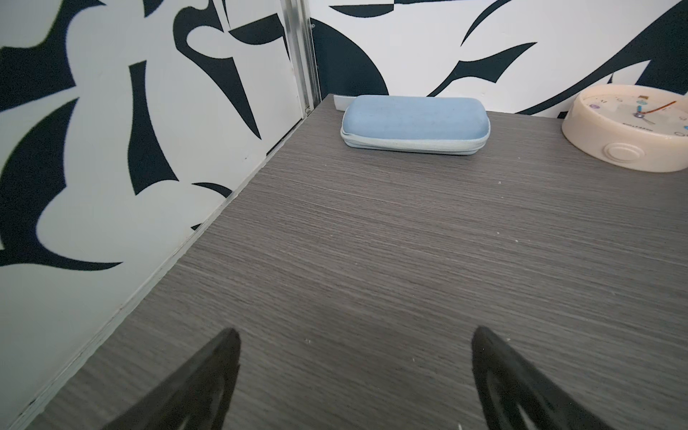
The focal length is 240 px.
From this vantage point, how far off is the surface at x=606, y=388?
138 mm
Give me the direct distance from the surface at x=281, y=102 to the surface at x=363, y=124.
204 mm
Of the surface at x=363, y=124 and the surface at x=281, y=102, which sits deeper in the scene?
The surface at x=281, y=102
How distant is the surface at x=158, y=119 from the surface at x=357, y=268?
247 mm
Camera distance of the surface at x=212, y=189?
324 mm
